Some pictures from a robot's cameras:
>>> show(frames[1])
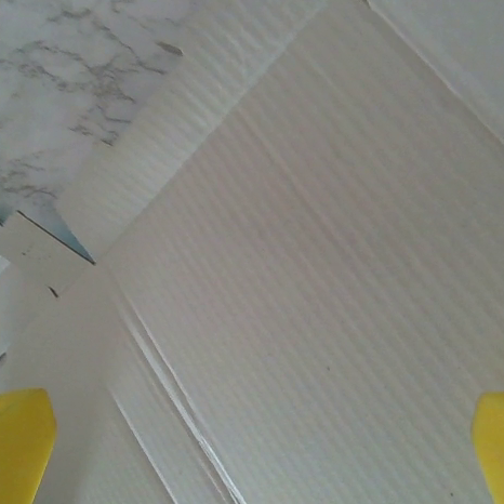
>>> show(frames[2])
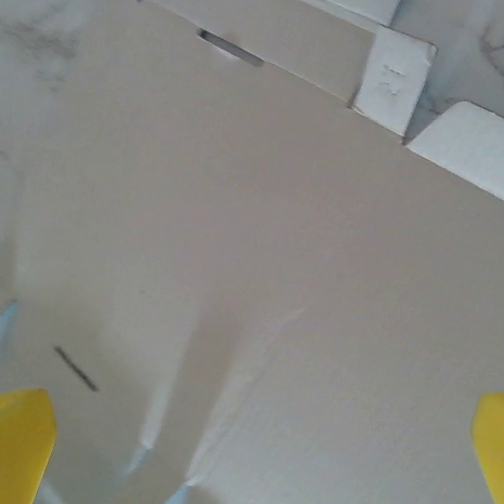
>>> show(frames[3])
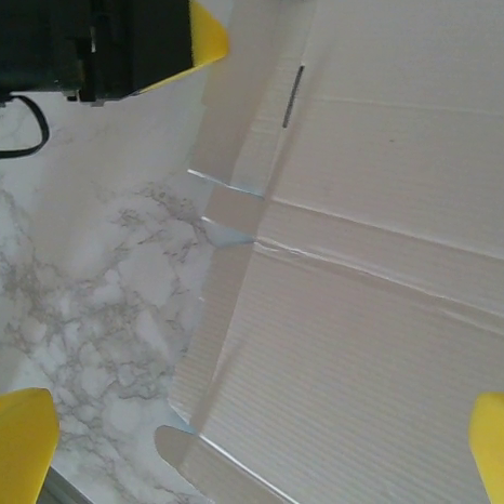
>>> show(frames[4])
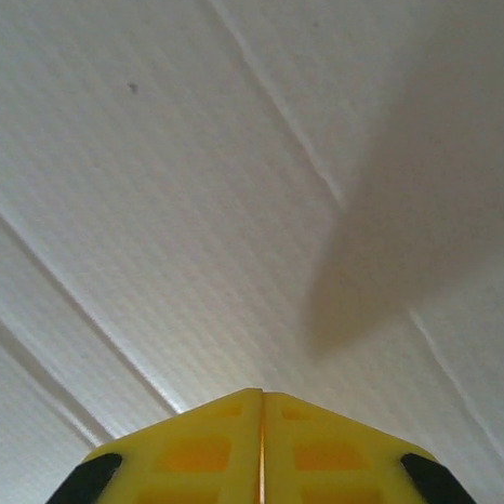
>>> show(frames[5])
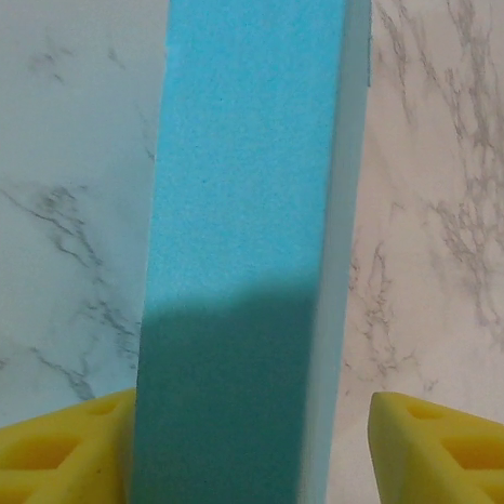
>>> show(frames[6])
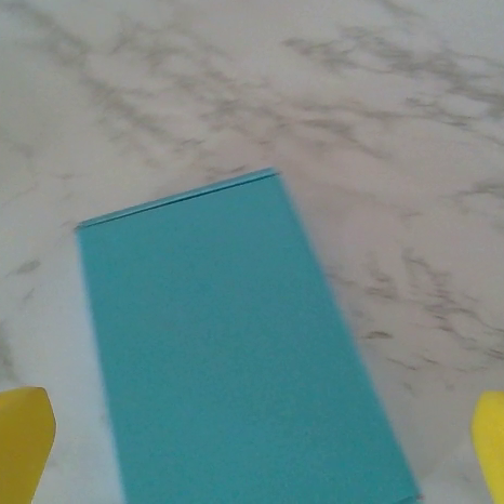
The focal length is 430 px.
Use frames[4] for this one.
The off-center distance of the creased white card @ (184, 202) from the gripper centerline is 0.016 metres left.
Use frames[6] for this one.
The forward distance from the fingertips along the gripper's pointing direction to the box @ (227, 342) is 0.112 metres.
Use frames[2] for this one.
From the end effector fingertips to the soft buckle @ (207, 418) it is 0.126 metres.
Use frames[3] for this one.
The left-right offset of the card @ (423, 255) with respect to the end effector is 0.080 metres right.
